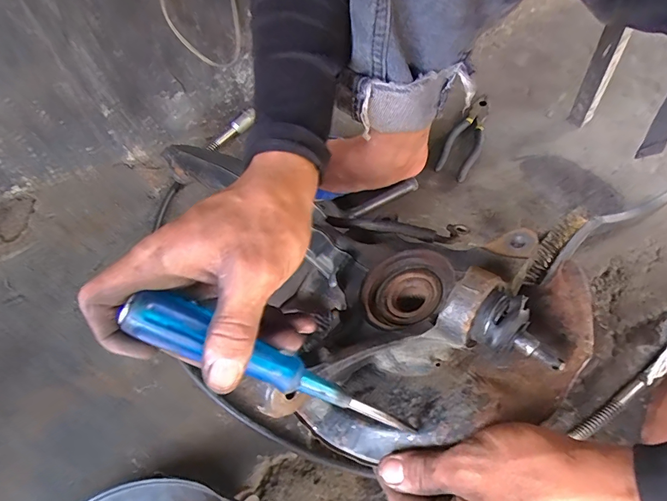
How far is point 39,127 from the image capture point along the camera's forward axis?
0.495 m

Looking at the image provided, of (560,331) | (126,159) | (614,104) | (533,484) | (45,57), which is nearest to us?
(533,484)

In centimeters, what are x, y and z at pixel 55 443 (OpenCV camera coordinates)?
(-26.1, 18.2, 37.5)

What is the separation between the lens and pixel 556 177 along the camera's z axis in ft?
1.913

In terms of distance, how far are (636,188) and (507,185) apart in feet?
0.628

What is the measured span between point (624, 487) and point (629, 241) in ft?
1.349

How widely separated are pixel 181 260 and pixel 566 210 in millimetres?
530

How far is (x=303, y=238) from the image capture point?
22.0cm

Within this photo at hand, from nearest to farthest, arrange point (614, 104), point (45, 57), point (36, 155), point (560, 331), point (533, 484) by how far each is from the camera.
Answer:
point (533, 484) → point (560, 331) → point (45, 57) → point (36, 155) → point (614, 104)

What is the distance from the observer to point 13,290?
46.4cm

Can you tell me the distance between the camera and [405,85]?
0.287 m

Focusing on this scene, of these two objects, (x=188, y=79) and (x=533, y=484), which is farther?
(x=188, y=79)

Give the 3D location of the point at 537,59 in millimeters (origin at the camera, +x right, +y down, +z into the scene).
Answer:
(373, -349, 728)

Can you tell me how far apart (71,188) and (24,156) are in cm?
6.2

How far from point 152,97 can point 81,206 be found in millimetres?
173

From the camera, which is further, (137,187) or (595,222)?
(137,187)

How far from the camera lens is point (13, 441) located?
1.219ft

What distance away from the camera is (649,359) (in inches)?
16.83

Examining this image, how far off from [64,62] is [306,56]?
0.368 m

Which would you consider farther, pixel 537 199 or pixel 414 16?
pixel 537 199

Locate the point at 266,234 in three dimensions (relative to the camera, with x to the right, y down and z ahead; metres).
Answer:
(-0.034, -0.008, 0.205)

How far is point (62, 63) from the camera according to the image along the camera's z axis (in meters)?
0.451

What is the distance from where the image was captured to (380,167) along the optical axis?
0.488 m
